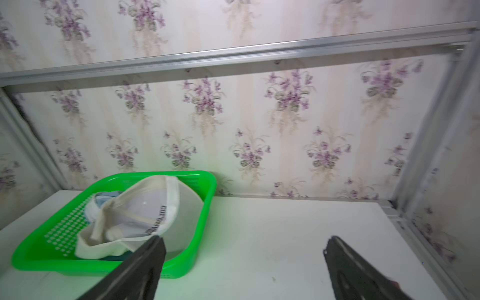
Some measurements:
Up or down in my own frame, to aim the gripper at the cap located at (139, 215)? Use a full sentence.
For pointing at the cap located at (139, 215), the required vertical shift in the gripper frame is down.
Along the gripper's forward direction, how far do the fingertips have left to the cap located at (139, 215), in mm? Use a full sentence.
The gripper's remaining advance to be level with the cap located at (139, 215) is 255 millimeters.
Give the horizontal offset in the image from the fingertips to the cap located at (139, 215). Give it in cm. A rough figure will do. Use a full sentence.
The arm's lateral step to align the jaws with the cap located at (139, 215) is 27 centimeters to the left.
